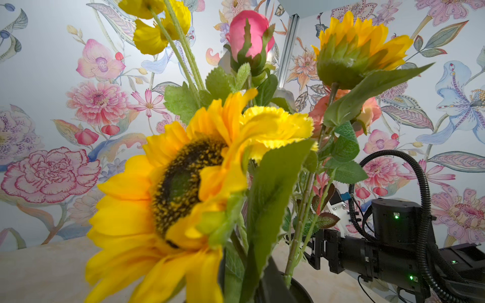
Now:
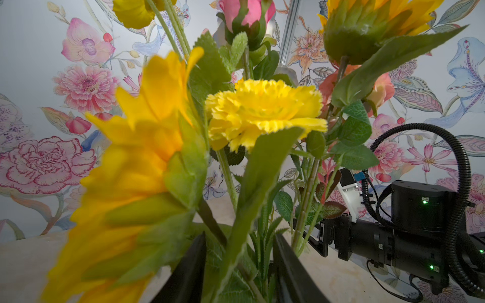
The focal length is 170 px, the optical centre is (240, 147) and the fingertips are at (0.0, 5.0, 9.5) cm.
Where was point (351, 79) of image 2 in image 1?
[340, 104]
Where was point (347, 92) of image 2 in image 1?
[338, 114]
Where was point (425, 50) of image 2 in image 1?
[402, 80]
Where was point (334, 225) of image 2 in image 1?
[324, 239]
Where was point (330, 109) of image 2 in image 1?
[322, 128]
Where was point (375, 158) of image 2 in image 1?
[364, 173]
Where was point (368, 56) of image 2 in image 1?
[354, 85]
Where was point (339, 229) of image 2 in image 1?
[328, 243]
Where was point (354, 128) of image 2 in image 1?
[345, 146]
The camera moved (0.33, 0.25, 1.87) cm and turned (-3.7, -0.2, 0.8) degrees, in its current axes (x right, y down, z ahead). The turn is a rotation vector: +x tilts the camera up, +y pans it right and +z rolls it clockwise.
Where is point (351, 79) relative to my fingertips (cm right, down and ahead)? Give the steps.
In image 1: (340, 104)
Lens distortion: small, but non-square pixels can throw off triangulation
Estimated depth ≈ 14.5 cm
Right of the camera ≈ 9.5 cm
Down from the camera ≈ -5.4 cm
From the fingertips = (right, down, depth) − fingertips = (9.5, -5.4, 14.5) − (0.0, 5.0, 9.5) = (9.5, -10.4, 5.0) cm
Would closing now pinch that exact spot? no
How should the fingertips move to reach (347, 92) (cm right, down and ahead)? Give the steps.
In image 1: (338, 114)
Lens distortion: small
With the camera's turn undone = (338, 114) rotated by (3.7, 0.2, -0.8) degrees = (340, 101)
Shift in y = 101 − 92 = 9 px, too small to triangulate
Estimated depth ≈ 15.3 cm
Right of the camera ≈ 9.7 cm
Down from the camera ≈ -4.7 cm
From the fingertips = (right, down, depth) − fingertips = (9.7, -4.7, 15.3) − (0.0, 5.0, 9.5) = (9.7, -9.7, 5.8) cm
Would closing now pinch that exact spot? no
